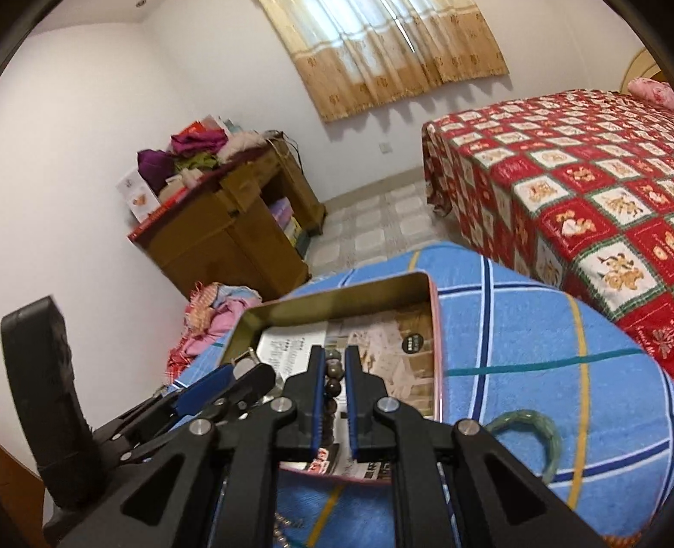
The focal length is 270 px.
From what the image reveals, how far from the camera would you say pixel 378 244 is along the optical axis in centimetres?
150.3

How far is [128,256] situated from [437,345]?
1.387 m

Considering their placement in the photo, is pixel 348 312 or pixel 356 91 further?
pixel 356 91

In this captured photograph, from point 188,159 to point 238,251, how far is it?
635 mm

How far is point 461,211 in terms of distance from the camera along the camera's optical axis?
844 millimetres

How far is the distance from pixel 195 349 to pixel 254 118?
1688 mm

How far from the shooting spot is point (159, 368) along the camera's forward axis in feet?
3.254

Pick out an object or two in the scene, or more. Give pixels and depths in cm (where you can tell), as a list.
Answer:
- tin [436,338]: 14.6 cm
- grey-brown bead bracelet [333,387]
- green bangle [536,426]

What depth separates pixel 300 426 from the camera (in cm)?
7.0

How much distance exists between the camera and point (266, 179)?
4.562 ft

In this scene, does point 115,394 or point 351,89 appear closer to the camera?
point 115,394

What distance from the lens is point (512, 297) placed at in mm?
182

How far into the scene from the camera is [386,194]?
1.986 m

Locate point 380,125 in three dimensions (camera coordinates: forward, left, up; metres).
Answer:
(1.711, -0.323, 1.101)

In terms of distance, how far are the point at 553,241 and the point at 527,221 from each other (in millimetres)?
81

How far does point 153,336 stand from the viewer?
3.366 ft

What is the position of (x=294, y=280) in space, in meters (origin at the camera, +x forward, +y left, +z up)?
(1.355, 0.218, -0.033)

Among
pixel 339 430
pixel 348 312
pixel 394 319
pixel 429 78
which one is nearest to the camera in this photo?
pixel 339 430
